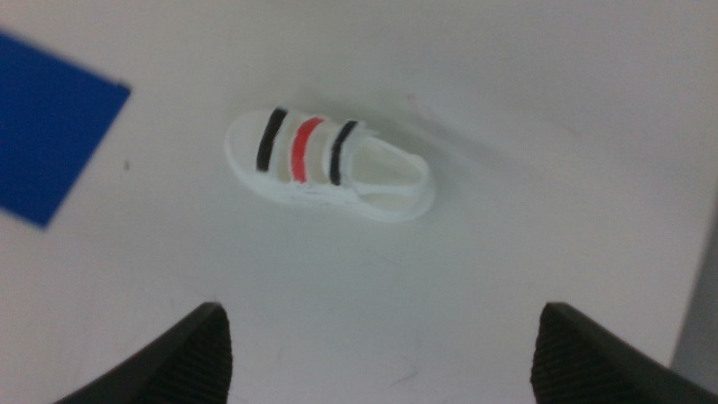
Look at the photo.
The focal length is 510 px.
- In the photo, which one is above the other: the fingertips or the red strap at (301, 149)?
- The red strap at (301, 149).
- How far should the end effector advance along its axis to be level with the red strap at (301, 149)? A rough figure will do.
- Around 0.17 metres.
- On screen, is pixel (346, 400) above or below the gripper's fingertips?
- Below.
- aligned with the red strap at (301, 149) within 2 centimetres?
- Nope.
